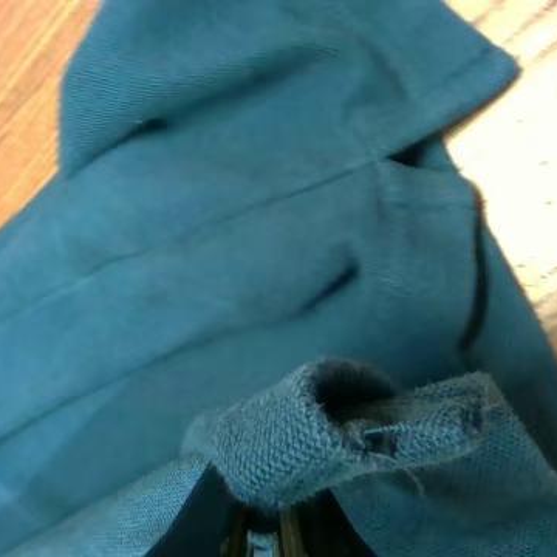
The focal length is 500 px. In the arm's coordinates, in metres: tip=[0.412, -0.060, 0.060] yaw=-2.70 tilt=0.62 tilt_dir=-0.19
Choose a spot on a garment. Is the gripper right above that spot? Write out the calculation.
Garment: pixel (251, 239)
Going straight down, the gripper lands at: (375, 374)
Gap right in the picture ≈ -0.036 m
Gap up in the picture ≈ 0.041 m
Picture right, in the arm's axes = (cos(yaw), sin(yaw)) = (cos(-2.70), sin(-2.70)) = (-0.904, -0.427)
Picture up, in the arm's axes = (-sin(yaw), cos(yaw)) = (0.427, -0.904)
Move = gap right * picture right + gap up * picture up = -0.036 * (-0.904, -0.427) + 0.041 * (0.427, -0.904) = (0.050, -0.022) m
Target = tip + move = (0.412, -0.060) + (0.050, -0.022) = (0.462, -0.082) m
Length of the move = sqrt(0.050^2 + (-0.022)^2) = 0.055 m
Lined up (within 0.02 m)? 0.055 >= 0.02, so no
